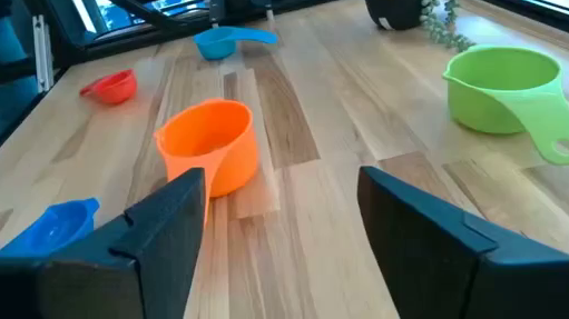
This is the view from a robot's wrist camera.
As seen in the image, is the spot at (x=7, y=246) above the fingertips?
no
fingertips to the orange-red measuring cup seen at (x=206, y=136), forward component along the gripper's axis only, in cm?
21.7
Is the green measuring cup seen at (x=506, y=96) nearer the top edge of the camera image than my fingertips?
yes
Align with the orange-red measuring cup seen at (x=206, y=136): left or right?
left
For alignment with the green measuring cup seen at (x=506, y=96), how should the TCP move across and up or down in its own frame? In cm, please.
right: 17.8 / down: 2.1
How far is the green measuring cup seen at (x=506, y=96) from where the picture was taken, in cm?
26.5
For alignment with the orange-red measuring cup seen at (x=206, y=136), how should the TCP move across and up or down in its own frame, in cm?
left: 5.3 / down: 7.9
